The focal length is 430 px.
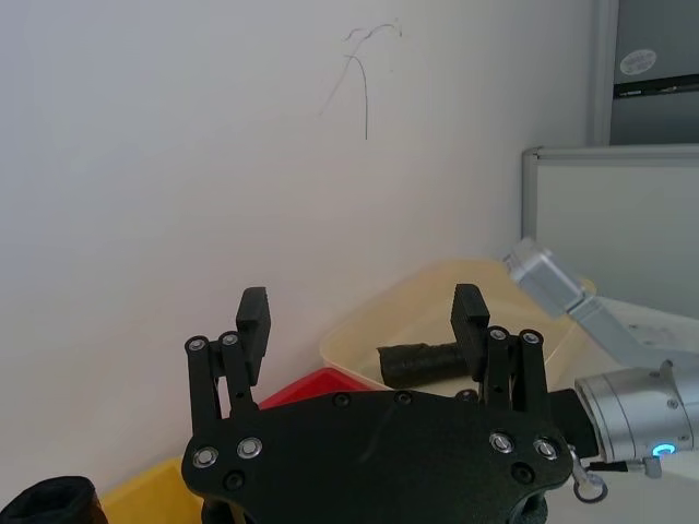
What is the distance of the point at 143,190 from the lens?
0.406 meters

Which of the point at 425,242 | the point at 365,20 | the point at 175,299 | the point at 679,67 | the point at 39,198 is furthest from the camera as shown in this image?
the point at 679,67

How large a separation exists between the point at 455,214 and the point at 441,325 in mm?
206

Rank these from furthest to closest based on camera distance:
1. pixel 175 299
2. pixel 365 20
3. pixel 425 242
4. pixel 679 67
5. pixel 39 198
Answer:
pixel 679 67 → pixel 425 242 → pixel 365 20 → pixel 175 299 → pixel 39 198

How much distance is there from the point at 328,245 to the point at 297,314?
10.4 centimetres

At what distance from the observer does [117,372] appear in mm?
416

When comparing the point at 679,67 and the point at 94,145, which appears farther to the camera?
the point at 679,67

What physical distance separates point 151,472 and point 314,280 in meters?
0.291

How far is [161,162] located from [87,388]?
0.223 metres

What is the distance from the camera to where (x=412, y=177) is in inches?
27.09

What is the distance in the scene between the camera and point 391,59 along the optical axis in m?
0.603

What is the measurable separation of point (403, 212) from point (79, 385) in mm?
491

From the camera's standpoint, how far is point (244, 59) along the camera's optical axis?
17.67 inches

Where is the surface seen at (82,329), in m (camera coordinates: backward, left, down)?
(-0.388, 0.242, 0.060)

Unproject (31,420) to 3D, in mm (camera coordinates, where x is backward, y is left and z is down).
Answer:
(-368, 274, 136)

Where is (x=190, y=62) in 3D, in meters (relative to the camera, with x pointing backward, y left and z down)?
(-0.411, 0.152, -0.194)

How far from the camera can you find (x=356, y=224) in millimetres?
621

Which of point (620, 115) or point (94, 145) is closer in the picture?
point (94, 145)

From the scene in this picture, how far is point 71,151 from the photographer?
1.174 ft

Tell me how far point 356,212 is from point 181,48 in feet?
0.995

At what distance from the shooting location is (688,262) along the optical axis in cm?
75.9

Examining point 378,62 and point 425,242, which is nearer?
point 378,62

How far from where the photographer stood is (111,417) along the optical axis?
417 mm
